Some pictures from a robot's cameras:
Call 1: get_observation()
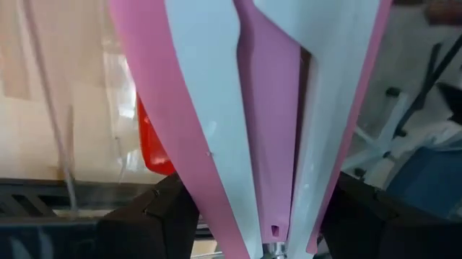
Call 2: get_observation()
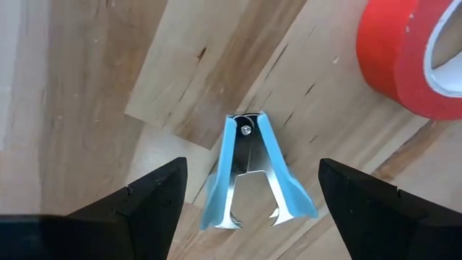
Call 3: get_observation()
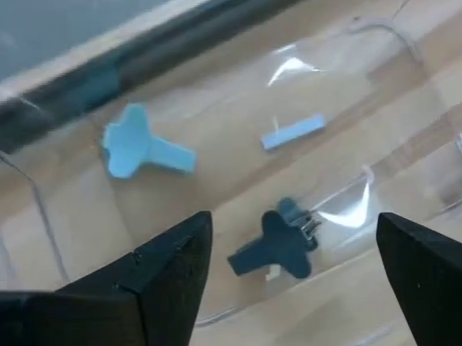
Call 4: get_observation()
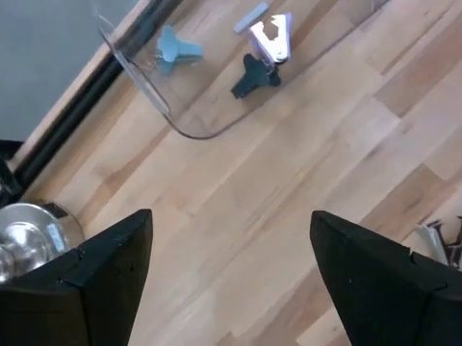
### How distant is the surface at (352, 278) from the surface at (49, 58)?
61.4 inches

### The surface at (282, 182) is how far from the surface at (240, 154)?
2.2 inches

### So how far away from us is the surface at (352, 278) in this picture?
3.3 inches

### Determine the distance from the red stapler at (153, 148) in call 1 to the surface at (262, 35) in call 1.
6.5 inches

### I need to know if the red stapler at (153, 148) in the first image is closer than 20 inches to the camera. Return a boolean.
true

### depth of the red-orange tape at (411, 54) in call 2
2.9 inches

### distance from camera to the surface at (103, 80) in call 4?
14.4 inches

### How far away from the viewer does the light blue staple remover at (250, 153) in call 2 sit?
4.4 inches

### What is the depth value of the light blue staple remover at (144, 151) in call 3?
6.9 inches

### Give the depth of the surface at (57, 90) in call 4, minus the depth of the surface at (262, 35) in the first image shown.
48.9 inches

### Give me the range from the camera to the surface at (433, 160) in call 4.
13.2 inches

